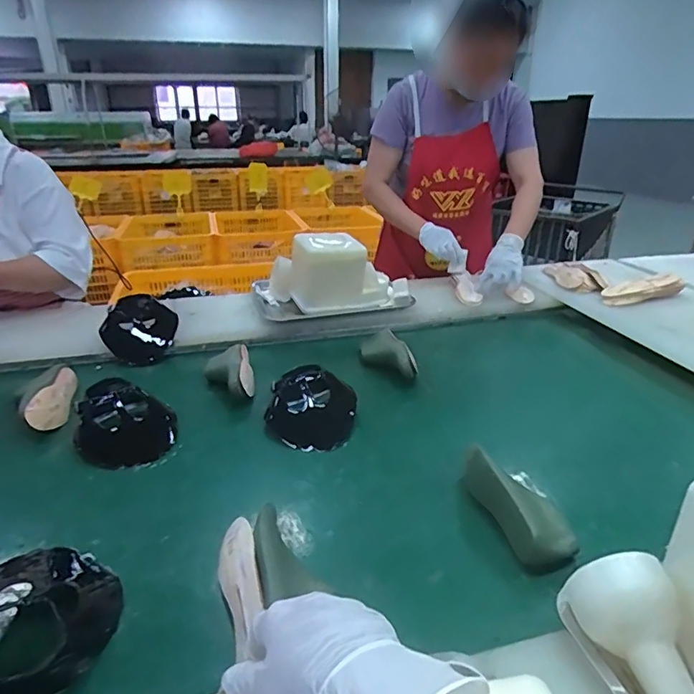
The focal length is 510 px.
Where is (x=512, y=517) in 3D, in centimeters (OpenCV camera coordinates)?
(20.6, 21.2, 63.2)

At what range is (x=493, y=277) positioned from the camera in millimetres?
1305

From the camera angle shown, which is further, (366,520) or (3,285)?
(3,285)

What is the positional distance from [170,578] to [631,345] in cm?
112.3

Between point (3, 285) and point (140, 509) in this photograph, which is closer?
point (140, 509)

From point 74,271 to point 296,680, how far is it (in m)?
1.29

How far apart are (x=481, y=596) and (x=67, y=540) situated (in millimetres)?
525

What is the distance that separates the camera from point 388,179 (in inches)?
58.82

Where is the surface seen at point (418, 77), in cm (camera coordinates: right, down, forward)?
(19.1, -72.4, 136.5)

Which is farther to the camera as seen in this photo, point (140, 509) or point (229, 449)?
point (229, 449)

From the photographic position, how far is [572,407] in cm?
97.8

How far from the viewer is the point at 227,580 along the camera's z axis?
1.860 feet

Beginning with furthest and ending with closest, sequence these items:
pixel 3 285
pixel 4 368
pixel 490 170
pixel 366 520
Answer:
pixel 490 170, pixel 3 285, pixel 4 368, pixel 366 520

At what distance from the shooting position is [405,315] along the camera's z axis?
127.9 centimetres

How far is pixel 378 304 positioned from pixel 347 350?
152mm

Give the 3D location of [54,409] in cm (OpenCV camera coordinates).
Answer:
(-52.1, 11.1, 90.8)

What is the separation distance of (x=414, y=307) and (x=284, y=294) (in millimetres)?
333

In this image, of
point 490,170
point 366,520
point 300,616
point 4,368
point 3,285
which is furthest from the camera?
point 490,170

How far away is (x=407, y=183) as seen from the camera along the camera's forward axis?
146.5cm

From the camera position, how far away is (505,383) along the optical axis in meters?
1.07

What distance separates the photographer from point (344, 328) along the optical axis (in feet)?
4.09

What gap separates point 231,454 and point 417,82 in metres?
1.09

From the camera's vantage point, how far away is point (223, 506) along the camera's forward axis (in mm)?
718
